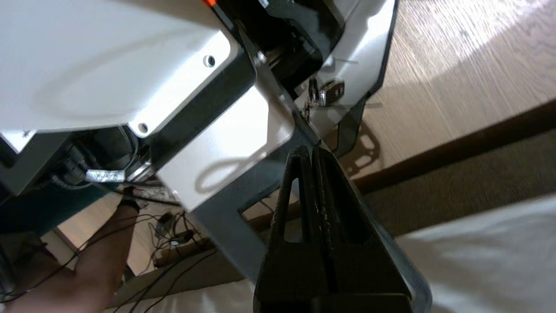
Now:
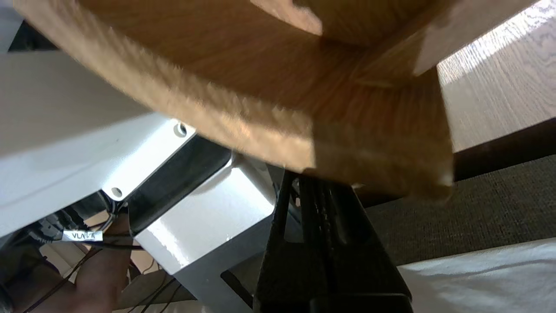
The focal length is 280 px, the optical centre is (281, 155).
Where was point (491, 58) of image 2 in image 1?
[484, 47]
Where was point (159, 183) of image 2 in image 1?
[183, 115]
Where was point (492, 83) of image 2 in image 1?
[485, 70]
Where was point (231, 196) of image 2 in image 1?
[252, 122]
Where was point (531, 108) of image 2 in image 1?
[522, 92]
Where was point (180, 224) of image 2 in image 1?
[201, 156]
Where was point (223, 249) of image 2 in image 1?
[241, 180]
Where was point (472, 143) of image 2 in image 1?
[468, 130]
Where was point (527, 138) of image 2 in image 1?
[519, 122]
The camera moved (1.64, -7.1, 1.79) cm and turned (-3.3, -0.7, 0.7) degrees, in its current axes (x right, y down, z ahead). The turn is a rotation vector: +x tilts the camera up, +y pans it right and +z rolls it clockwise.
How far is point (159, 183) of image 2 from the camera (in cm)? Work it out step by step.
Same point in image 1: (183, 115)
Lens distortion: small
Without the rotation = (183, 115) rotated by (3.3, 0.7, -0.7) degrees = (185, 100)
Shift in y = 100 - 183 = -83 px
Pixels from centre = 100 - 155 = -55 px
Depth = (focal length * move down - pixels from centre * move ahead) / shift = (280 * (-7.1) - (-55) * 1.79) / (-83) = (-1988 - (-98.45)) / (-83) = -1889.55 / (-83) = 22.8 cm
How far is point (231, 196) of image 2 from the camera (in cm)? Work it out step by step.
Same point in image 1: (252, 122)
Lens distortion: small
Without the rotation = (252, 122) rotated by (3.3, 0.7, -0.7) degrees = (255, 106)
Shift in y = 106 - 196 = -90 px
Pixels from centre = 106 - 155 = -49 px
Depth = (focal length * move down - pixels from centre * move ahead) / shift = (280 * (-7.1) - (-49) * 1.79) / (-90) = (-1988 - (-87.71)) / (-90) = -1900.29 / (-90) = 21.1 cm
